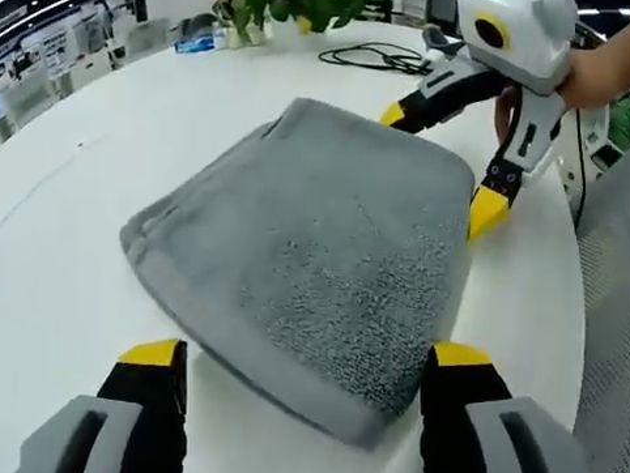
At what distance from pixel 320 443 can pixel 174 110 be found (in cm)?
41.1

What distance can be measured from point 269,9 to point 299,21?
73 mm

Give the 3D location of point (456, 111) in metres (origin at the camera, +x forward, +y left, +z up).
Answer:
(0.205, -0.126, 0.109)

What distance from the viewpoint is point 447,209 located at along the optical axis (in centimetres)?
14.9

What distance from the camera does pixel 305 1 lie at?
0.420 m

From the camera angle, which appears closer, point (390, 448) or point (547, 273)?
point (390, 448)

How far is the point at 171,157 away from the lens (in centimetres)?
24.7

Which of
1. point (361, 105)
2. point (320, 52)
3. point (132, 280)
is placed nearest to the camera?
point (132, 280)

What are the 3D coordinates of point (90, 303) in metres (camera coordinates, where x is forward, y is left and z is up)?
(0.139, 0.152, -0.049)

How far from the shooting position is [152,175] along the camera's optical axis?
227 millimetres

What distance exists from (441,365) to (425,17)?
6956mm

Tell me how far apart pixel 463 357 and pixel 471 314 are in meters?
0.069

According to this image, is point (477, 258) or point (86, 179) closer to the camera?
point (477, 258)

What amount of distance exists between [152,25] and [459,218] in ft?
9.317

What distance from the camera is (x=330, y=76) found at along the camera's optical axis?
0.411 metres

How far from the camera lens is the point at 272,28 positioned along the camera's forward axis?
54.0cm

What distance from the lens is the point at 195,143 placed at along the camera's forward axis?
10.40 inches

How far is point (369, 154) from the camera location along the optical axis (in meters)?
0.178

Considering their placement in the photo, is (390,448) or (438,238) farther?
(438,238)

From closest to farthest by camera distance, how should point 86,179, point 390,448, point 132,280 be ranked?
point 390,448
point 132,280
point 86,179

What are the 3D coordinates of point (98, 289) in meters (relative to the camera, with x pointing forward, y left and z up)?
(0.147, 0.149, -0.039)

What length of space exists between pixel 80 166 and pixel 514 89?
1.534 ft

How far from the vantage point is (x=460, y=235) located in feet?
0.481
